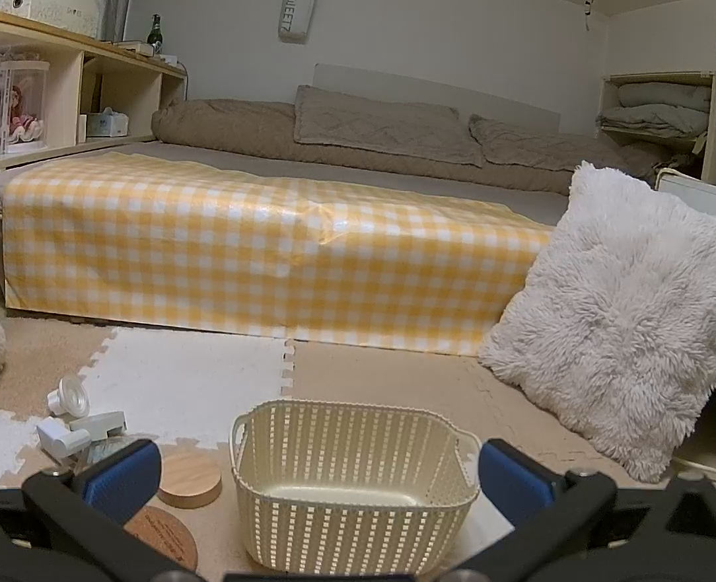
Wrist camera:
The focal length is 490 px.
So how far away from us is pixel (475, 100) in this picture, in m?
2.10

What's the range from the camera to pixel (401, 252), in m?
0.74

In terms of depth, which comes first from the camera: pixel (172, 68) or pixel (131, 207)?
pixel (131, 207)

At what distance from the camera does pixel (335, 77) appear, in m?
2.02

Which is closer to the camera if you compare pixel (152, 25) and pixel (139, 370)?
pixel (139, 370)

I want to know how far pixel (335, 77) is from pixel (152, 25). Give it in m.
0.88

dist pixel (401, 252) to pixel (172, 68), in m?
1.50

